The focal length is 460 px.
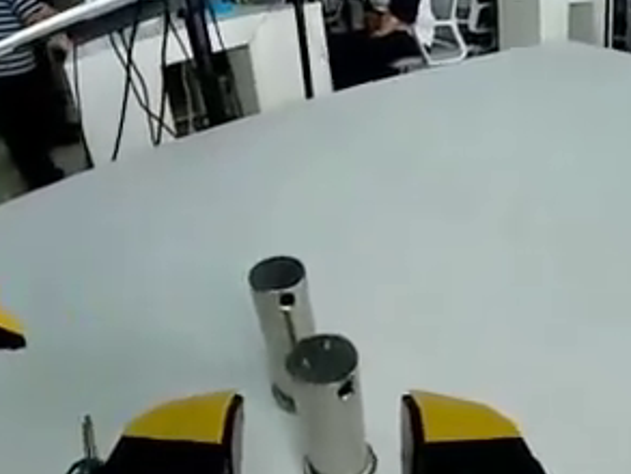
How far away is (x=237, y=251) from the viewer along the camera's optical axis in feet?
0.948

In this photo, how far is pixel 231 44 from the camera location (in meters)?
1.814

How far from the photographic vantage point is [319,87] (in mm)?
2091

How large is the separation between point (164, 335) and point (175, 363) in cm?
2.3

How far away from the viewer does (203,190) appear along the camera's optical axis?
370 mm

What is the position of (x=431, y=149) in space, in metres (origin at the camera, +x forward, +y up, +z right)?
(0.386, 0.075, 0.102)

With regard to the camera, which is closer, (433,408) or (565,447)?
(433,408)

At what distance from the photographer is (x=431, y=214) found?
0.298m

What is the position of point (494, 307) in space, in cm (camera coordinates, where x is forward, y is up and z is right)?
(21.6, -3.6, 9.0)

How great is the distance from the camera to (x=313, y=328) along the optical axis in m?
0.167

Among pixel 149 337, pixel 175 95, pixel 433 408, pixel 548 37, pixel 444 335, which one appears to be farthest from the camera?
pixel 548 37

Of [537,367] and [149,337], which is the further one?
[149,337]

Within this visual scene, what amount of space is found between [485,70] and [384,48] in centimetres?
173.0

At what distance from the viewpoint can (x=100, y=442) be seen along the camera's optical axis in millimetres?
170

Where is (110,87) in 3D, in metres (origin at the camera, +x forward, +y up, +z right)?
(1.738, 0.628, -0.872)

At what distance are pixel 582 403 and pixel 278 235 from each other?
20.7 cm

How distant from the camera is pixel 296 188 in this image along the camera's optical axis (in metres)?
0.352

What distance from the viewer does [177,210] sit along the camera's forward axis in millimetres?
346

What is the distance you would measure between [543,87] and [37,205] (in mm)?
604

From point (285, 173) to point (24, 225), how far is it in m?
0.245

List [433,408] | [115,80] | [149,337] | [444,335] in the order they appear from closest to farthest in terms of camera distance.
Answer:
[433,408]
[444,335]
[149,337]
[115,80]

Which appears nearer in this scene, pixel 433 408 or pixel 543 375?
pixel 433 408

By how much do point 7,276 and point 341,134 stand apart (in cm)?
32.6
